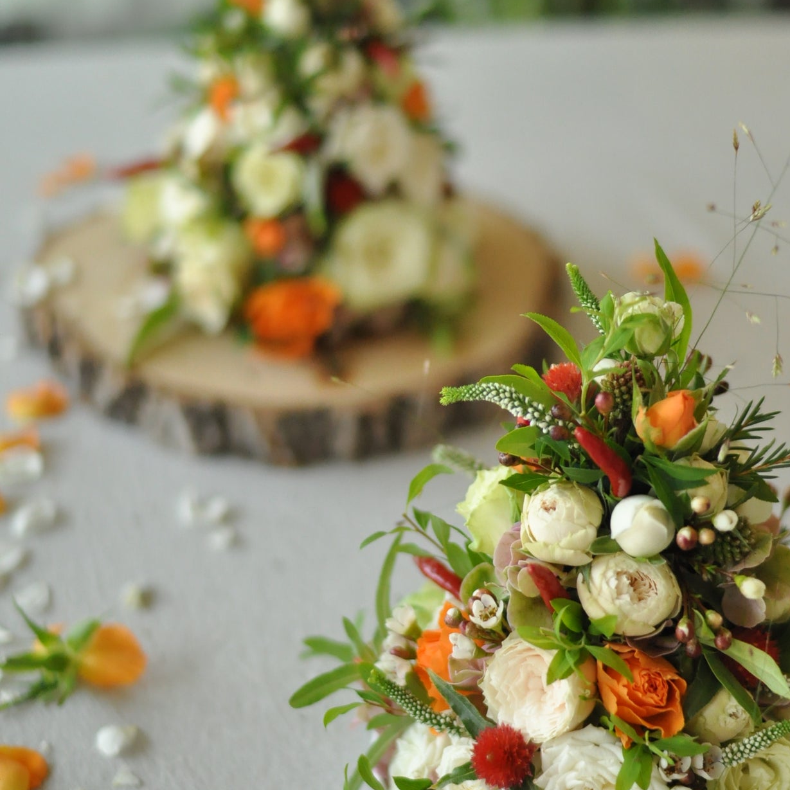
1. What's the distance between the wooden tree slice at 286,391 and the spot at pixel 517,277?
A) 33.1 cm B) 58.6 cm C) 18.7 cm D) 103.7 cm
C
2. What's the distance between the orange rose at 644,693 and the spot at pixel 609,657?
1.8 cm.
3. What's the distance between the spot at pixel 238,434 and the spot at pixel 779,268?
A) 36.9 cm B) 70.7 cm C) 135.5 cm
A
